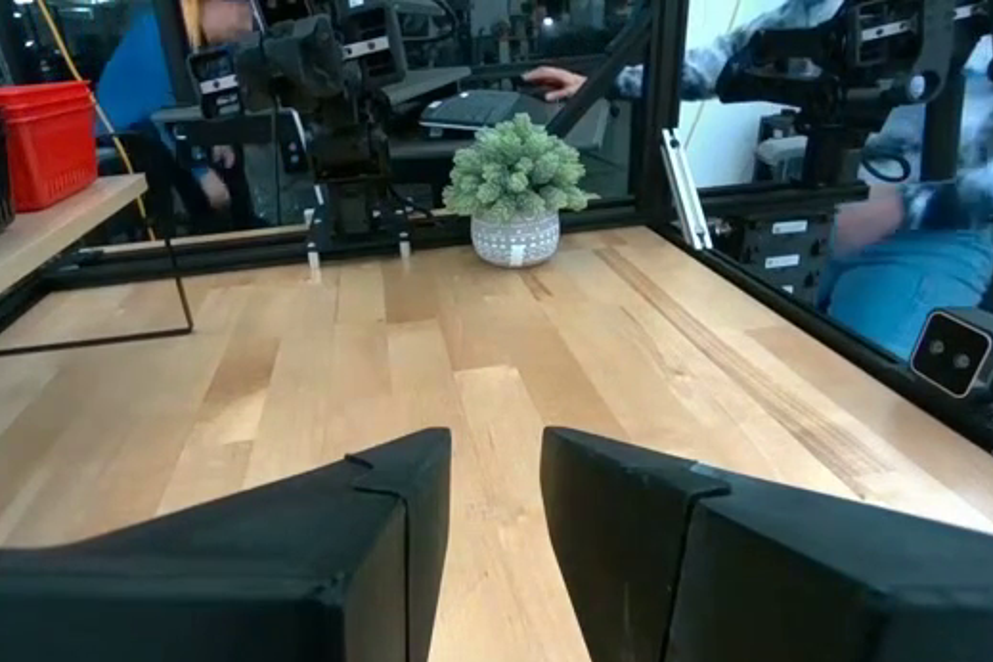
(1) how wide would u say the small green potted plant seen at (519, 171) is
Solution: 12.3 cm
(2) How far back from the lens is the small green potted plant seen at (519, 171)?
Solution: 58.1 cm
